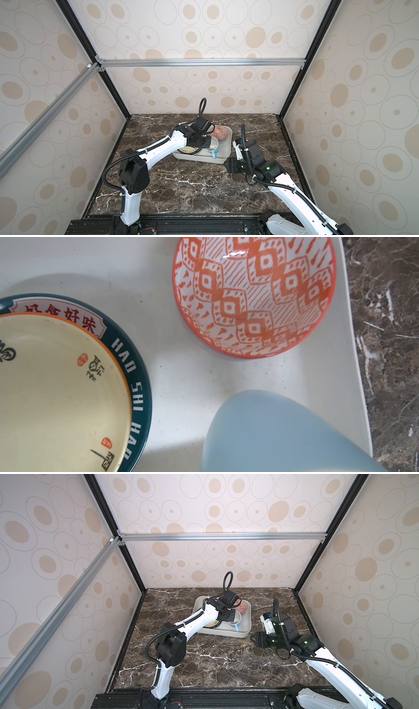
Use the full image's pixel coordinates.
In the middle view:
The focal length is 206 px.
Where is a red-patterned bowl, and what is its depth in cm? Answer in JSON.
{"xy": [254, 278], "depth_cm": 19.3}
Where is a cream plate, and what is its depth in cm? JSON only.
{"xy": [16, 420], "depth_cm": 16.8}
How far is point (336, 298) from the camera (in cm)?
17.3
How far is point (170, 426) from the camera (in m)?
0.219
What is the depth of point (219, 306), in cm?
19.5
